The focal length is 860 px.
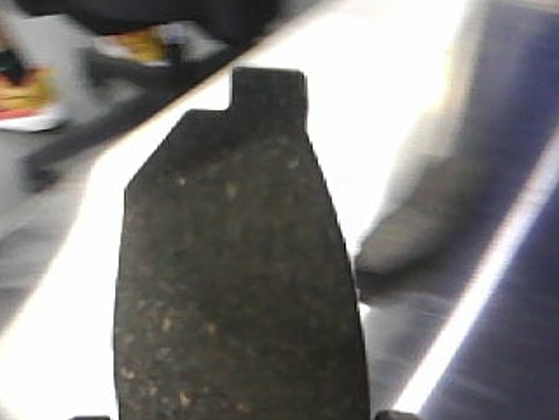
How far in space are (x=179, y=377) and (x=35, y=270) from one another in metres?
0.35

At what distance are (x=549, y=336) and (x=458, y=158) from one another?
0.458 ft

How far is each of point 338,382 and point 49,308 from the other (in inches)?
13.31

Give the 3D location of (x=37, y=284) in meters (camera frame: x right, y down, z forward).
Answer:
(-0.124, 0.038, 0.438)

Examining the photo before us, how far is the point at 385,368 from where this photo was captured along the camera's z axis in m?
0.40

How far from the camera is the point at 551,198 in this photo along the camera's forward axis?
0.51 m

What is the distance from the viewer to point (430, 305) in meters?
0.43

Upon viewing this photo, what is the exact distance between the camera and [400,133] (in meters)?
0.56

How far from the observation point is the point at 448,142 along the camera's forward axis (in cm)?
55.0

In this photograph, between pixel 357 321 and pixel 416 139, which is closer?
pixel 357 321

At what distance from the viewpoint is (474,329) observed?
423mm

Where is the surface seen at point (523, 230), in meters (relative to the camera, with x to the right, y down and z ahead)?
(0.134, 0.011, 0.484)

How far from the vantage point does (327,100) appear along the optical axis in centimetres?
58.9

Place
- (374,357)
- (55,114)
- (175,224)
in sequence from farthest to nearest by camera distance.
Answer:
1. (55,114)
2. (374,357)
3. (175,224)

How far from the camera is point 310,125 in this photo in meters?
0.57

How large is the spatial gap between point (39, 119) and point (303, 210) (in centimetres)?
164.6

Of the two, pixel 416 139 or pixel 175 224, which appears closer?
pixel 175 224

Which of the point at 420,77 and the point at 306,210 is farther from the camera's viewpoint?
the point at 420,77

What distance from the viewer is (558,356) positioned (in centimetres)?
41.5

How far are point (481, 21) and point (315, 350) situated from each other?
58.9 cm

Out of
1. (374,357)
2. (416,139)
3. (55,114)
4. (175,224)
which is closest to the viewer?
(175,224)

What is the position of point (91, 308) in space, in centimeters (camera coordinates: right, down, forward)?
(-9.4, 4.9, 42.7)
